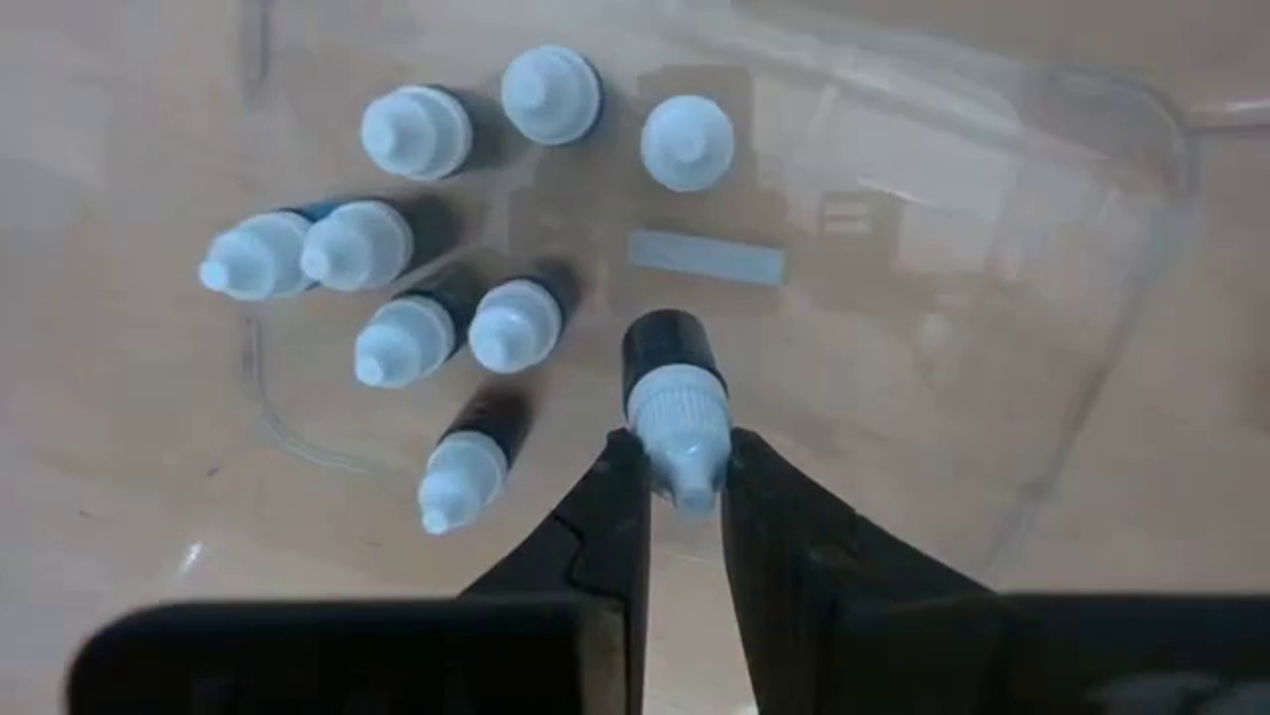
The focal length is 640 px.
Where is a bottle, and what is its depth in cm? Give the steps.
Location: (479, 447)
Edge pixels: (440, 445), (505, 478)
Span in the image = √((505 - 440)² + (478 - 445)²) = 73 px
Actual span ≈ 1.8 cm
Distance = focal length · actual span / span in the image = 640 · 1.8 / 73 = 15.8 cm
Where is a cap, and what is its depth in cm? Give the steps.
Location: (685, 140)
Edge pixels: (687, 96), (687, 191)
Span in the image = 191 - 96 = 95 px
Actual span ≈ 1.7 cm
Distance = focal length · actual span / span in the image = 640 · 1.7 / 95 = 11.5 cm
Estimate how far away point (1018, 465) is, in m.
0.180
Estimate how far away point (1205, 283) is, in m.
0.160
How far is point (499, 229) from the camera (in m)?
0.168
